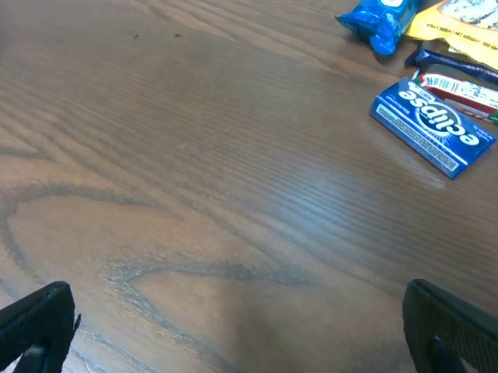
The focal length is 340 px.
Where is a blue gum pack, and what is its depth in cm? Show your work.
Pixel: (448, 138)
Edge pixels: (384, 90), (475, 159)
Apparent size = sqrt((475 - 384)^2 + (159 - 90)^2) = 114 px
True size: about 7.6 cm
Depth = focal length * true size / apparent size = 340 * 7.6 / 114 = 22.7 cm
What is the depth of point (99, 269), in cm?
19.5
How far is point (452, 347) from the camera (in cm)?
7.2
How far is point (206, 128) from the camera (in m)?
0.254
